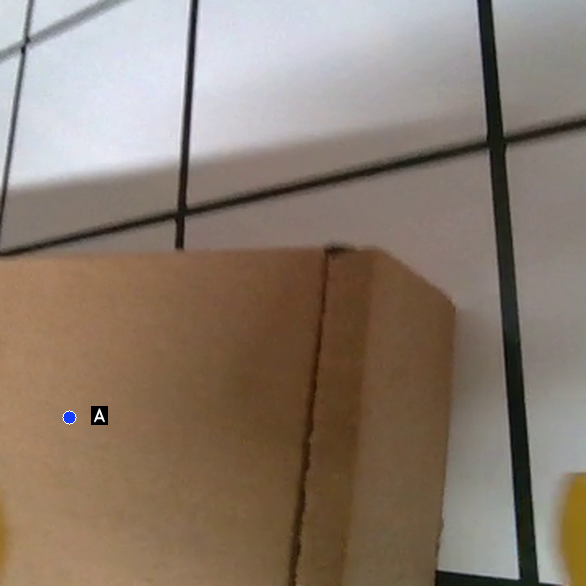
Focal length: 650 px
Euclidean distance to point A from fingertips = 6.7 cm
